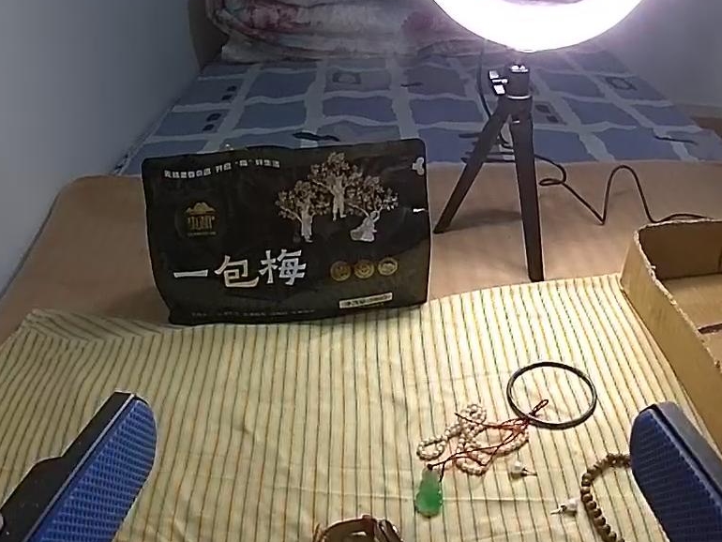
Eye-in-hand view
Question: Distance of the black snack bag at <262, 233> relative to the brown watch at <366, 524>? Use cm. A rough figure will do.
Answer: 25 centimetres.

Question: Does the width of the black snack bag at <262, 233> exceed 30 centimetres? Return a boolean.
Answer: False

Question: Give me the depth of the black snack bag at <262, 233>. Use cm. A rough figure will do.
Answer: 46 centimetres.

Question: Guess how far the tripod is from the lens. Use cm. A rough figure will do.
Answer: 51 centimetres.

Question: Whats the length of the black snack bag at <262, 233>
Use cm. A rough figure will do.
Answer: 23 centimetres.

